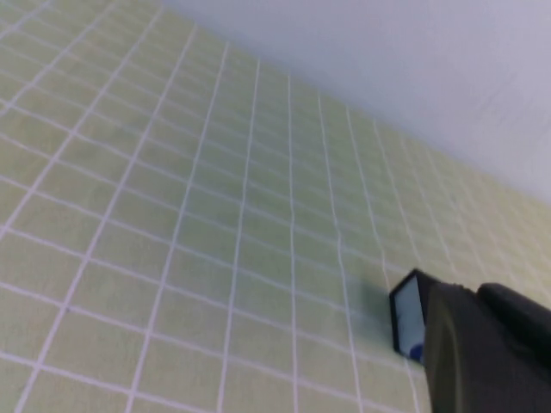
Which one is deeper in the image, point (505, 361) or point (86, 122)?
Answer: point (86, 122)
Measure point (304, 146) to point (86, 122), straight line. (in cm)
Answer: 26.8 centimetres
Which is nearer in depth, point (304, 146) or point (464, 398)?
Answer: point (464, 398)
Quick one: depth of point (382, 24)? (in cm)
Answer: 72.9 centimetres
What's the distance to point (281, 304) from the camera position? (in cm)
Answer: 39.4 centimetres
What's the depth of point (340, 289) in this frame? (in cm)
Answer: 44.4 centimetres
